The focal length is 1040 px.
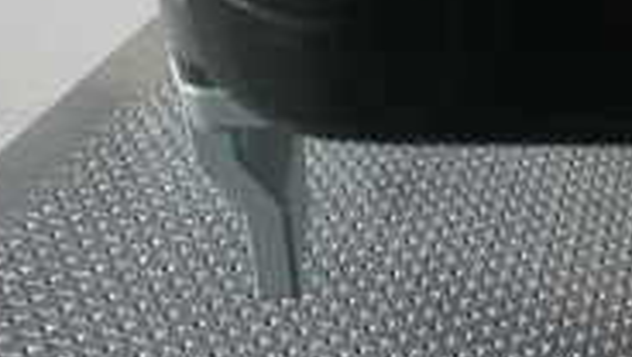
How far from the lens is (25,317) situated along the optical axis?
25.49 inches

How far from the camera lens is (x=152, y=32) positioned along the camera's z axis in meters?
0.953

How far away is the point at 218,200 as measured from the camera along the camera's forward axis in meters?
0.761

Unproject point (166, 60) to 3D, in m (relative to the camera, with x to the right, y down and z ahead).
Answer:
(-0.127, -0.101, 0.916)

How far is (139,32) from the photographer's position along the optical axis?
3.105 ft

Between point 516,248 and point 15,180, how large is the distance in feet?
1.178

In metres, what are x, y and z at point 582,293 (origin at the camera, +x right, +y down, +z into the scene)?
(0.186, 0.080, 0.715)

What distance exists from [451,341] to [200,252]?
18.0 cm

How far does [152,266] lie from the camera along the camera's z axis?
696mm

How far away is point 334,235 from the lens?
0.741 m

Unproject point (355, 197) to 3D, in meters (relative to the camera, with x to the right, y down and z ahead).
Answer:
(0.030, 0.014, 0.782)

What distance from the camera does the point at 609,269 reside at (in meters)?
0.739

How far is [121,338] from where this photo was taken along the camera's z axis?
2.100ft

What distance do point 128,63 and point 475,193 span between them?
0.317 meters

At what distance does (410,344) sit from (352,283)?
0.219 ft

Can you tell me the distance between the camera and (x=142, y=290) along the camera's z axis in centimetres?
67.6
